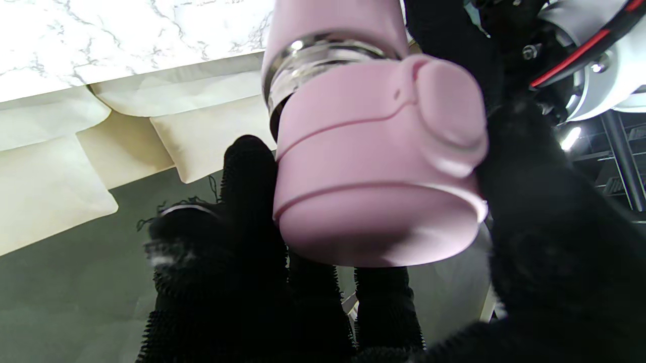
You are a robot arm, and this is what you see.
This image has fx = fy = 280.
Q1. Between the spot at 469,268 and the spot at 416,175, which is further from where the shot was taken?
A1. The spot at 469,268.

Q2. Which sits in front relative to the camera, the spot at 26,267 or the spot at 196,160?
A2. The spot at 26,267.

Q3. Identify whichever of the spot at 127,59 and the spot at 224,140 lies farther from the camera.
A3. The spot at 224,140.

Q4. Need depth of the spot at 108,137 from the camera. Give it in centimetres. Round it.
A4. Approx. 50cm.

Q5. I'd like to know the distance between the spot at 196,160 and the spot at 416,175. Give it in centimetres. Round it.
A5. Approx. 59cm.

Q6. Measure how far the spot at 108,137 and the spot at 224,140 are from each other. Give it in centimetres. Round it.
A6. Approx. 21cm.

